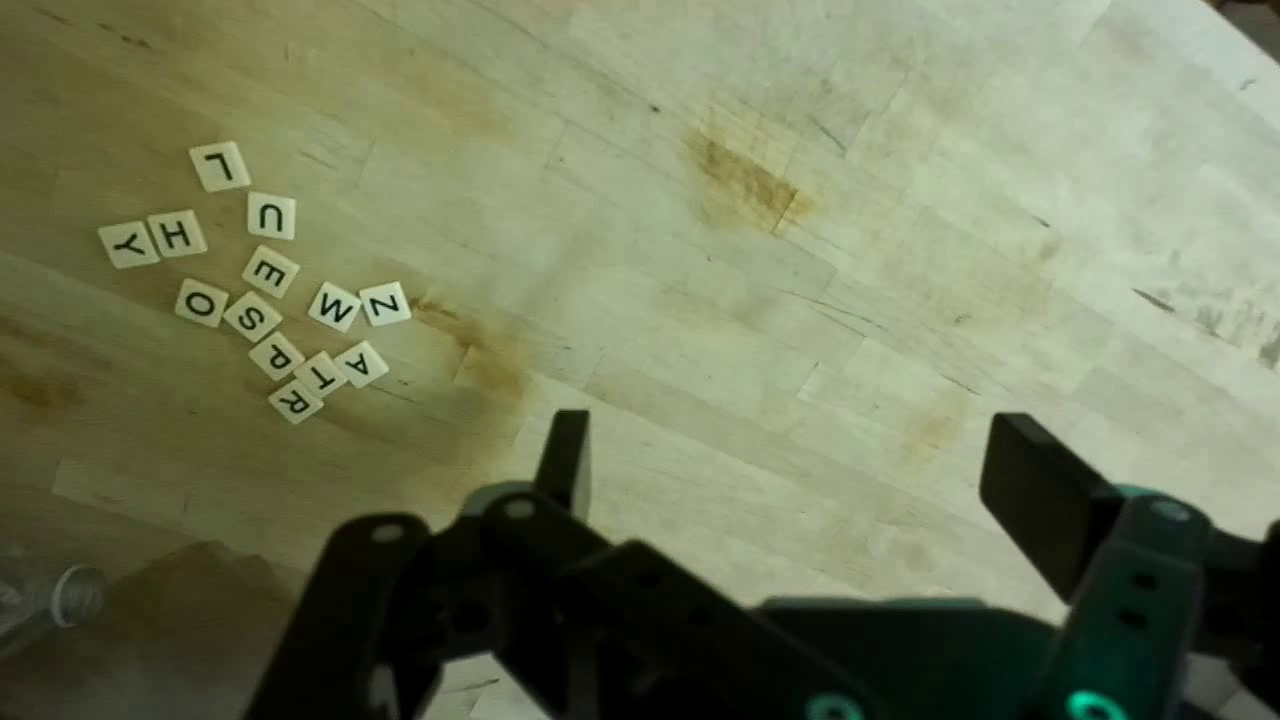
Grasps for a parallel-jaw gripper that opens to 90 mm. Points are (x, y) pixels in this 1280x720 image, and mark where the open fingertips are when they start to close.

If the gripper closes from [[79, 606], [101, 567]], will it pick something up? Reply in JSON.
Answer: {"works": false, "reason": "too_narrow"}

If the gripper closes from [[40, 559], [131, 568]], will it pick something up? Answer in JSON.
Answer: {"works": true}

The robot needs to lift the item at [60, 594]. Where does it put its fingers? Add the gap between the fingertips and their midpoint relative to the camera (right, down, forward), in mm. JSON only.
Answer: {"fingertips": [[41, 563], [134, 598]], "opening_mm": 45, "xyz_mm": [-286, 112, 378]}

